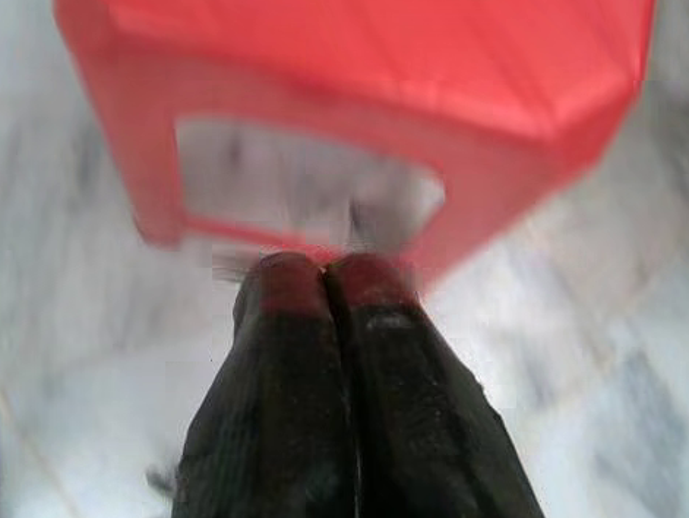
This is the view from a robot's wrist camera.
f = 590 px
Distance between the surface at [577, 297] and the surface at [531, 433] please
Report lengths in meters. 0.165
Distance between the surface at [430, 335] and the surface at [161, 299] please
Report lengths in meters. 0.595
Distance between the surface at [599, 445] and the surface at [47, 370] please
Report lengths in meters. 0.613
What depth does the camera see the surface at [599, 445] at? Report lengths in meters. 0.682
Would you say the surface at [430, 335] is behind the surface at [688, 171], depth-wise, from the camera's view? Answer yes or no. No
